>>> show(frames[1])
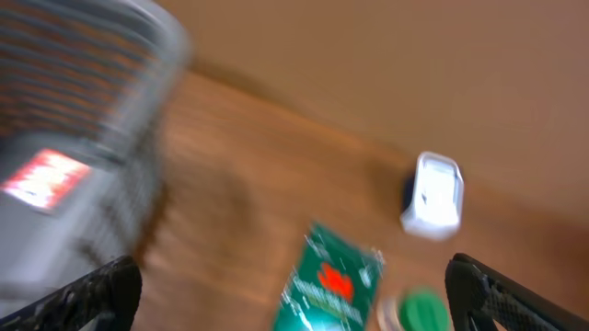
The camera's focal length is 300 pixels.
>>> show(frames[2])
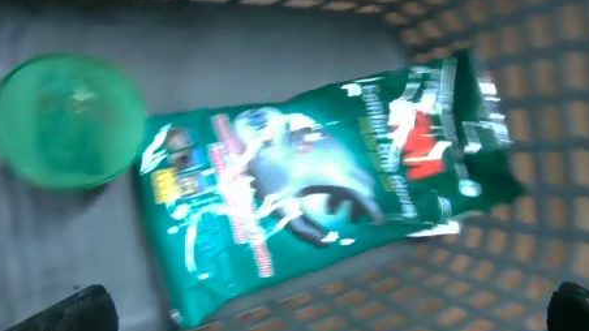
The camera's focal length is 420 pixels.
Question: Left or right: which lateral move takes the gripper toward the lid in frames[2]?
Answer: left

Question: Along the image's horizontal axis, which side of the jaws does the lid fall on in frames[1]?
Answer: right

